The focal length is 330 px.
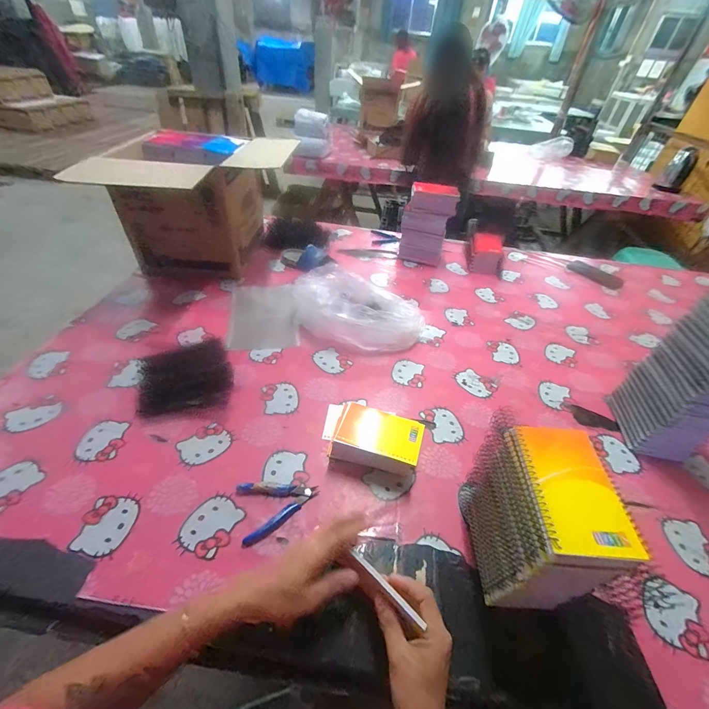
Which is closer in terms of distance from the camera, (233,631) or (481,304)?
(233,631)

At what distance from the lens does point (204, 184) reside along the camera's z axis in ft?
2.596

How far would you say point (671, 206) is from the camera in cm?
199.7

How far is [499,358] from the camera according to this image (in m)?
0.791

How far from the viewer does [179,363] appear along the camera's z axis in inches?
27.65

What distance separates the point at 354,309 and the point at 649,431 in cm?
60.5

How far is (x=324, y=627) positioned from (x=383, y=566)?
101 millimetres

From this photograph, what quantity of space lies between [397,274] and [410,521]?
2.484ft

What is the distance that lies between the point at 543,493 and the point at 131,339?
32.45 inches

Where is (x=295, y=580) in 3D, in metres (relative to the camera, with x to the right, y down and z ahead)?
(-0.066, 0.253, 0.373)

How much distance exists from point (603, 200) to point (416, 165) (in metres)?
1.202

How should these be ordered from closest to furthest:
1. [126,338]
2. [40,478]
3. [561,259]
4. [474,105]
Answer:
[40,478] → [126,338] → [561,259] → [474,105]

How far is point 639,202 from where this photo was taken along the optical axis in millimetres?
1980

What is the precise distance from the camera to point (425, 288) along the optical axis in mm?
1006

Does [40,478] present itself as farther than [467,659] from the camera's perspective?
Yes

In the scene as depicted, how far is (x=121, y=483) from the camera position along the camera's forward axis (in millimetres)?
519

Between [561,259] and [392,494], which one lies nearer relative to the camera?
[392,494]

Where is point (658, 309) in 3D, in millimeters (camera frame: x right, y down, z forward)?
(908, -135, 993)

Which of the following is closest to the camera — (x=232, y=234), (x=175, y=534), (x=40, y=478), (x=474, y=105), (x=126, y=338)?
(x=175, y=534)

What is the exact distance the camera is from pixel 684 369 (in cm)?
53.9

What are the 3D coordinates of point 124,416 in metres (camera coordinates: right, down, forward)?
(-0.422, 0.114, 0.610)

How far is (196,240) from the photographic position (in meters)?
0.903

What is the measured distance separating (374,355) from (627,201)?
2183 mm
